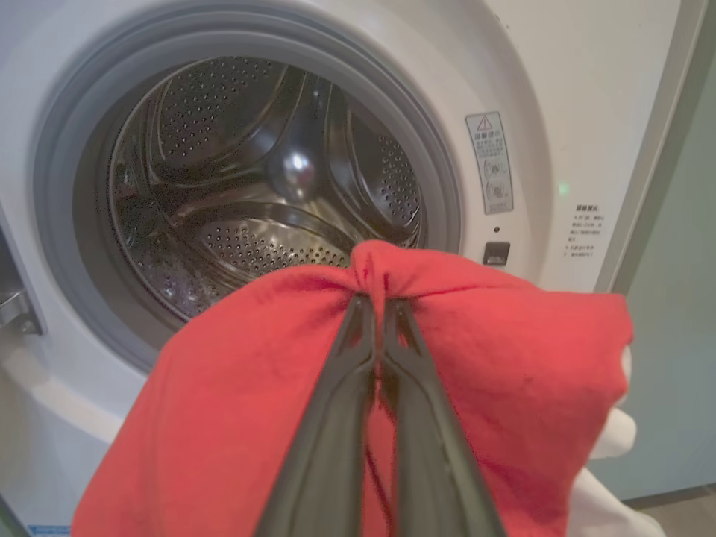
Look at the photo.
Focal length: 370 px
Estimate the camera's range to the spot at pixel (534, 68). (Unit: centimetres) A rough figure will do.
23

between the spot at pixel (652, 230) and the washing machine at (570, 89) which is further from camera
spot at pixel (652, 230)

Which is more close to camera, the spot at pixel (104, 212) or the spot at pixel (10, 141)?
spot at pixel (10, 141)

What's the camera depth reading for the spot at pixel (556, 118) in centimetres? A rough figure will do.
24

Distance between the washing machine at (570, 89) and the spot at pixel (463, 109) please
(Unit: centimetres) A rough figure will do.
7

